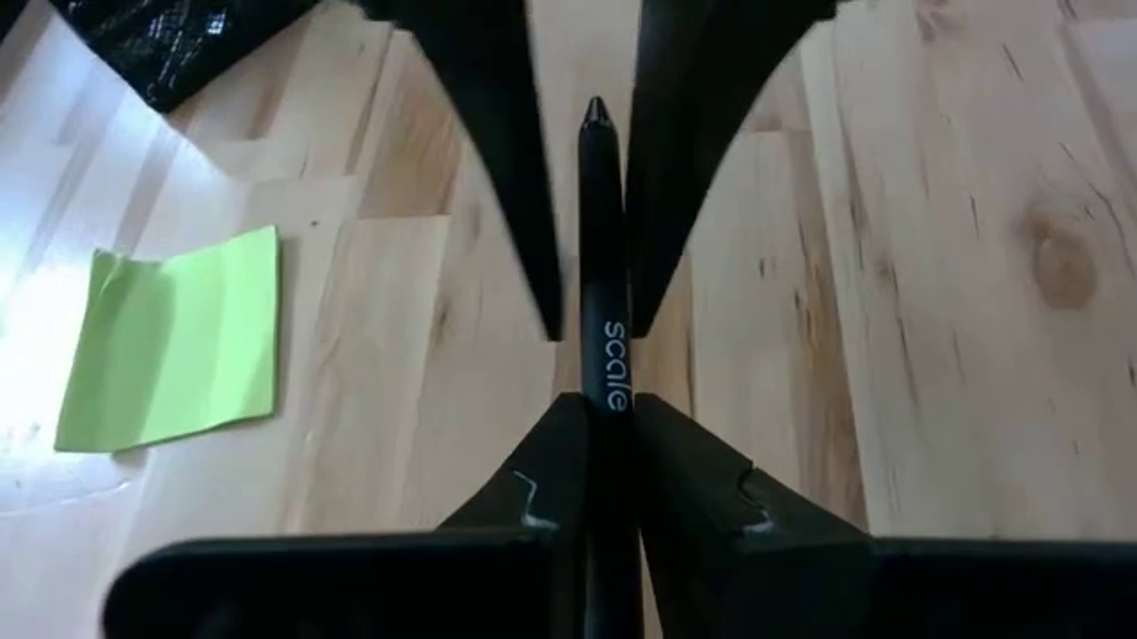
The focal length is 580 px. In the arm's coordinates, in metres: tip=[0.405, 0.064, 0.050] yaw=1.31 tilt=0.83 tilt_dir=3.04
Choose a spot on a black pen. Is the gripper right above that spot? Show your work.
Black pen: pixel (596, 267)
Going straight down, the gripper lands at: (646, 489)
Error right in the image ≈ -0.003 m
Error up in the image ≈ 0.026 m
Image right, in the arm's axes = (cos(yaw), sin(yaw)) = (cos(1.31), sin(1.31)) = (0.258, 0.966)
Image up, in the arm's axes = (-sin(yaw), cos(yaw)) = (-0.966, 0.258)
Move = error right * image right + error up * image up = -0.003 * (0.258, 0.966) + 0.026 * (-0.966, 0.258) = (-0.026, 0.004) m
Goal = tip + move = (0.405, 0.064) + (-0.026, 0.004) = (0.379, 0.068) m
Distance to move = sqrt((-0.026)^2 + 0.004^2) = 0.026 m
Lined up (within 0.02 m)? 0.026 >= 0.02, so no
